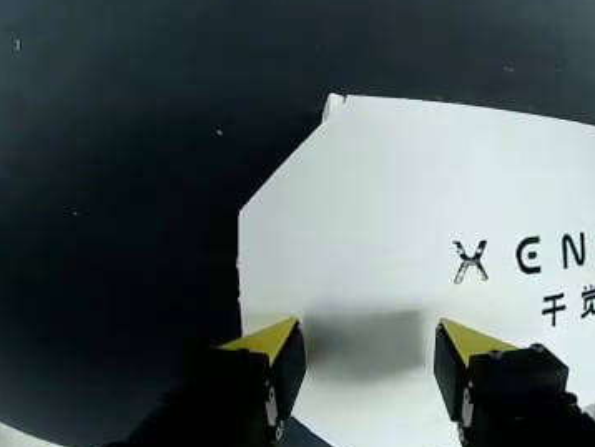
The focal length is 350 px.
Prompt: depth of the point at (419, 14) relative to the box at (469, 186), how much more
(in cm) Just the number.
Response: 2.7

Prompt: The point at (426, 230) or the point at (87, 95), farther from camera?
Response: point at (87, 95)

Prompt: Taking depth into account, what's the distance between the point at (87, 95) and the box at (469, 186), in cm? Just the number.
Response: 18.9

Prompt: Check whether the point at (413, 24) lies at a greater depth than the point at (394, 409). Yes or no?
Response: Yes

